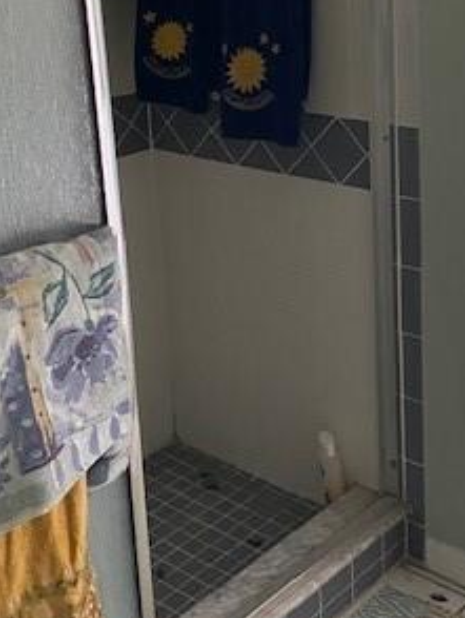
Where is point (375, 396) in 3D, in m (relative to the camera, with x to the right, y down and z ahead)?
(0.30, 0.18, 2.25)

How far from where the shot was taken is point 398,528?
88.3 inches

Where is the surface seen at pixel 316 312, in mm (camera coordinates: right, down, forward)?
(185, 5, 2311)

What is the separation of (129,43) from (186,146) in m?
0.28

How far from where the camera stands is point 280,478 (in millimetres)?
2561

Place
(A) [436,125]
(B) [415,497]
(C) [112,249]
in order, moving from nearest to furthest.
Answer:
(C) [112,249] < (A) [436,125] < (B) [415,497]

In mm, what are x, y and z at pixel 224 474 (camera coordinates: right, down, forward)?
(-18, 398, 2638)

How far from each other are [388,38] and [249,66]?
0.32m

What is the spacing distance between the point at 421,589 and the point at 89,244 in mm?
1160

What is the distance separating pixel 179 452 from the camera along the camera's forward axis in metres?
2.74

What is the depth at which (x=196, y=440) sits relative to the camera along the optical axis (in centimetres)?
273

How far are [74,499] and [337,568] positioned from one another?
0.79m

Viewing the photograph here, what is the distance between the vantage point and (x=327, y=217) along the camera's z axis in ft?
7.20

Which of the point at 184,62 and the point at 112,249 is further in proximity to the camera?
the point at 184,62

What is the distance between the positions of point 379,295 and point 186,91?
2.00 ft

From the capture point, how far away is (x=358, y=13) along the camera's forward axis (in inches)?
78.1

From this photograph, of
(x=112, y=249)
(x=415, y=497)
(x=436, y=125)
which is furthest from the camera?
(x=415, y=497)

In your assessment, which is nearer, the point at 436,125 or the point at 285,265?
the point at 436,125

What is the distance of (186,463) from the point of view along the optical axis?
2693 mm

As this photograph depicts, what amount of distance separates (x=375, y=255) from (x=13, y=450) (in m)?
0.98

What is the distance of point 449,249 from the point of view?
195 cm

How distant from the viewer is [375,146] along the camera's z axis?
2022mm

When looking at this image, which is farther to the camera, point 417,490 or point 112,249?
point 417,490
